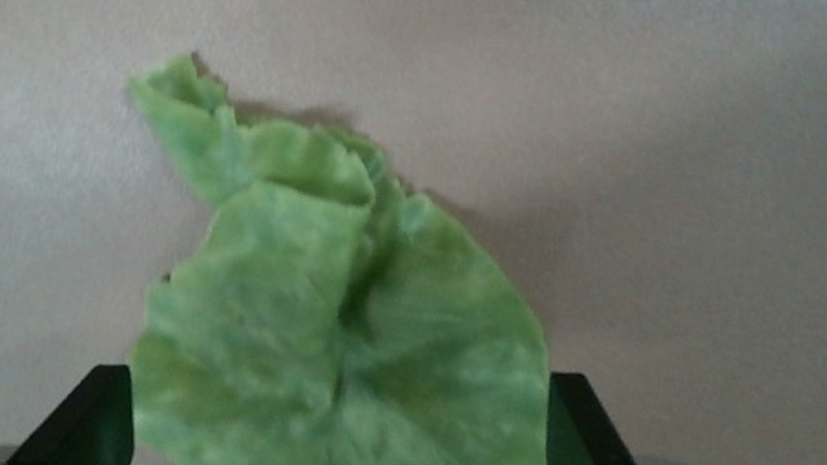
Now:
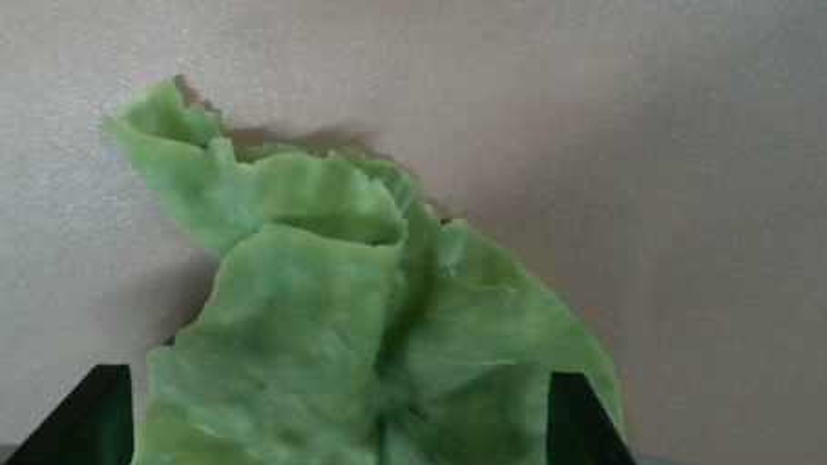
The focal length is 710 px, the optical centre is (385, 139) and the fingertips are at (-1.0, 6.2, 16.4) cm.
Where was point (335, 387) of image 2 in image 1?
[303, 325]
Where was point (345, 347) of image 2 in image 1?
[315, 291]
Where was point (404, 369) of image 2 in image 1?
[363, 316]
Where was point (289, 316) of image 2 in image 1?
[269, 261]
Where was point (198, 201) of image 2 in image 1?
[201, 158]
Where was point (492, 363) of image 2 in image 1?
[438, 318]
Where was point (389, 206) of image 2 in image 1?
[363, 177]
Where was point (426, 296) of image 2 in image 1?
[387, 256]
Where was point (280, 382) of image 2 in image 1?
[256, 317]
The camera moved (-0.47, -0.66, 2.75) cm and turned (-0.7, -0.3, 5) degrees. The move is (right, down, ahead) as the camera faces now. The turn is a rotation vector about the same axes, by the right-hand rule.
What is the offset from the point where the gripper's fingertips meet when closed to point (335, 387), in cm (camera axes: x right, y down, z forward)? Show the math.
Match in image 1: (303, 325)
Lens distortion: small
Corrected for the turn = (303, 325) rotated by (0.7, 0.3, -5) degrees = (323, 322)
Parallax in y = 322 − 387 = -65 px
Pixels from centre = 322 − 139 = 183 px
Depth = (focal length × move down − pixels from centre × move ahead) ÷ parallax = (710 × (-0.66) − 183 × 2.75) ÷ (-65) = (-468.6 − 503.25) ÷ (-65) = -971.85 ÷ (-65) = 15.0 cm
Right of the camera = (x − centre x) × depth ÷ focal length = (335 − 385) × 15.0 ÷ 710 = -1.1 cm
Down from the camera = (y − centre y) × depth ÷ focal length = (387 − 139) × 15.0 ÷ 710 = 5.2 cm
From the fingertips = (right, down, depth) − fingertips = (-1.1, 5.2, 15.0) − (-1.0, 6.2, 16.4) = (-0.1, -1.0, -1.4) cm
Is that point where the fingertips would close? maybe
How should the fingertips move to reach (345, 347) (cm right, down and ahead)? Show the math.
Match in image 1: (315, 291)
Lens distortion: small
Corrected for the turn = (315, 291) rotated by (0.7, 0.3, -5) degrees = (332, 287)
Parallax in y = 287 − 347 = -60 px
Pixels from centre = 287 − 139 = 148 px
Depth = (focal length × move down − pixels from centre × move ahead) ÷ parallax = (710 × (-0.66) − 148 × 2.75) ÷ (-60) = (-468.6 − 407) ÷ (-60) = -875.6 ÷ (-60) = 14.6 cm
Right of the camera = (x − centre x) × depth ÷ focal length = (345 − 385) × 14.6 ÷ 710 = -0.8 cm
Down from the camera = (y − centre y) × depth ÷ focal length = (347 − 139) × 14.6 ÷ 710 = 4.3 cm
From the fingertips = (right, down, depth) − fingertips = (-0.8, 4.3, 14.6) − (-1.0, 6.2, 16.4) = (0.2, -1.9, -1.8) cm
Is that point where the fingertips would close? no
